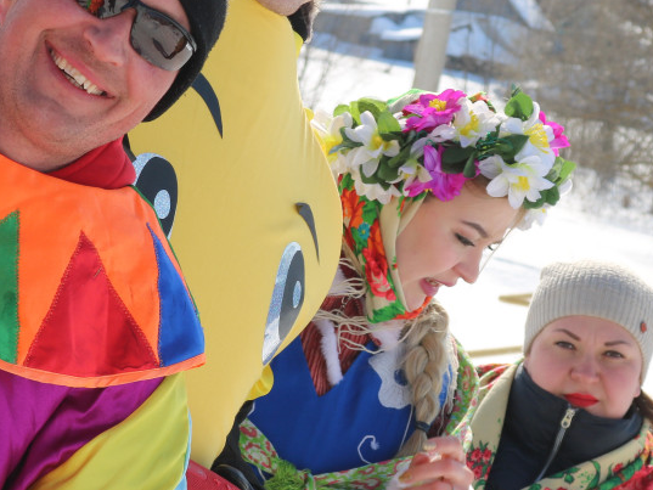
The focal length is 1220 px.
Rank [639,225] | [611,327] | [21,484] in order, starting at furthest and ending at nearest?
[639,225] > [611,327] > [21,484]

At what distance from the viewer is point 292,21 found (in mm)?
2200

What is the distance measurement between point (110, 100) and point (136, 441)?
40cm

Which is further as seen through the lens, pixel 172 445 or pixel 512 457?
pixel 512 457

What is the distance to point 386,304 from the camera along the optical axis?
2376 mm

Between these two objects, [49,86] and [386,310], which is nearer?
[49,86]

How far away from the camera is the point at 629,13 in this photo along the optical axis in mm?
21275

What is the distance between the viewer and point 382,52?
1528 inches

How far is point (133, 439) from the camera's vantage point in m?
1.39

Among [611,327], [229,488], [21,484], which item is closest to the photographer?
[21,484]

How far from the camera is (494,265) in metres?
18.3

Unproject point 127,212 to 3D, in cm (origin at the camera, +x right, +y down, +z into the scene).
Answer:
(-24, -4, 146)

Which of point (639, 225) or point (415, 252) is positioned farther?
point (639, 225)

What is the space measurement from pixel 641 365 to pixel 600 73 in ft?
68.2

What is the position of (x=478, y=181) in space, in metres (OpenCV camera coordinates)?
(0.31, -0.13, 2.47)

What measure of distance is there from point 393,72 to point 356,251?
26.0m

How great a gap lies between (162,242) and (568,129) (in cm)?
2255

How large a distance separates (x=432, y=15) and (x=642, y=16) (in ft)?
50.4

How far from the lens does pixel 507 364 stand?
3.03 meters

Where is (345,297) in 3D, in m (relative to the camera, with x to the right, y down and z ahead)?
(0.04, 0.10, 2.41)

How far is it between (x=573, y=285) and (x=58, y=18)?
171 centimetres

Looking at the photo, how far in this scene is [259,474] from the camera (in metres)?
2.00

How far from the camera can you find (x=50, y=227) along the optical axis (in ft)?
4.53
